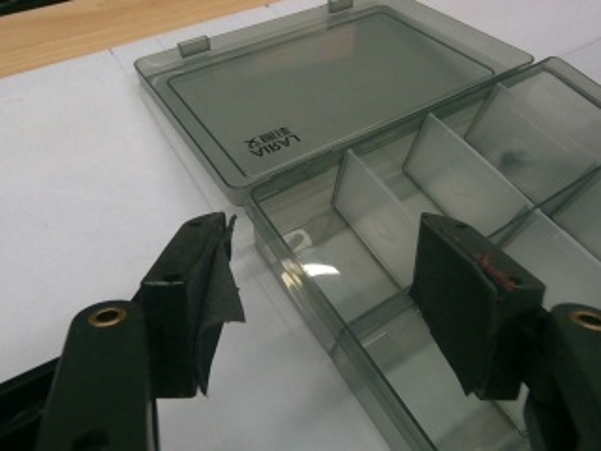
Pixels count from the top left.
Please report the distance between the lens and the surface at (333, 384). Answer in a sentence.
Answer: Along the camera's viewing axis, the surface at (333, 384) is 16.4 cm out.
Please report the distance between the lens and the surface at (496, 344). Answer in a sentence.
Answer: Along the camera's viewing axis, the surface at (496, 344) is 7.4 cm out.
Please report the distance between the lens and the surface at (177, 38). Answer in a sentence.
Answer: Along the camera's viewing axis, the surface at (177, 38) is 27.8 cm out.
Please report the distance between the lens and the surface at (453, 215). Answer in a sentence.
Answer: Along the camera's viewing axis, the surface at (453, 215) is 21.0 cm out.
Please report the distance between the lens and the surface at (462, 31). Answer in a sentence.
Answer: Along the camera's viewing axis, the surface at (462, 31) is 31.1 cm out.
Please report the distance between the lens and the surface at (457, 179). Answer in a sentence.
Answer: Along the camera's viewing axis, the surface at (457, 179) is 19.7 cm out.
